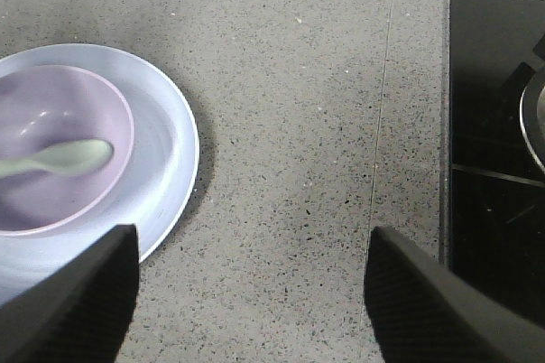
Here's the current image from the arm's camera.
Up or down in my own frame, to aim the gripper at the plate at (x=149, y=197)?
down

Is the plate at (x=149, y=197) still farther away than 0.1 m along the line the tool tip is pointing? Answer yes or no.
yes

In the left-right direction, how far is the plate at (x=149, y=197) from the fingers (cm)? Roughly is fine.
8 cm left

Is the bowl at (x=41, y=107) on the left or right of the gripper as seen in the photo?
left

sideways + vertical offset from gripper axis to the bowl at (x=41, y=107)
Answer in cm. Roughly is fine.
17 cm left and 3 cm down

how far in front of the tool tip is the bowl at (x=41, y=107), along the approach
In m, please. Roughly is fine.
roughly 0.25 m

